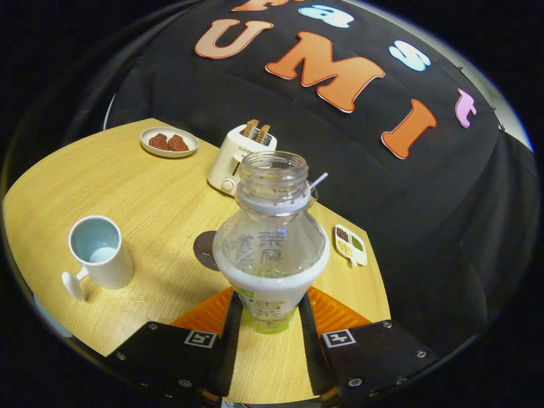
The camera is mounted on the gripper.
Which is at a greater distance from the camera, point x=356, y=175 or point x=355, y=98?
[a] point x=355, y=98 [b] point x=356, y=175
b
Distance, point x=355, y=98 to point x=161, y=298?
[a] 1512 mm [b] 764 mm
b
How far from the camera would you say point x=182, y=190 is?
[a] 403 mm [b] 566 mm [c] 796 mm
a
